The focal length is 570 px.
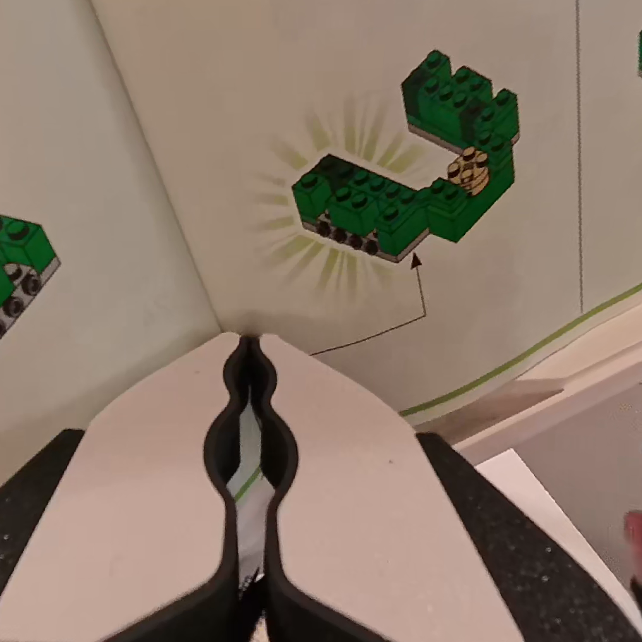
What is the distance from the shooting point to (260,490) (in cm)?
14.2

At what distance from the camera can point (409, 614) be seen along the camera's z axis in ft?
0.215

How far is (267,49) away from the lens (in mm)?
111

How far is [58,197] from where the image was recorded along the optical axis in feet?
0.334

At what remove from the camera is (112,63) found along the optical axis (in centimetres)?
10.2

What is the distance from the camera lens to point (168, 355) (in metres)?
0.123

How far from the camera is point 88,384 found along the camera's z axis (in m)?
0.116

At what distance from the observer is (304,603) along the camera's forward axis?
6.6 cm
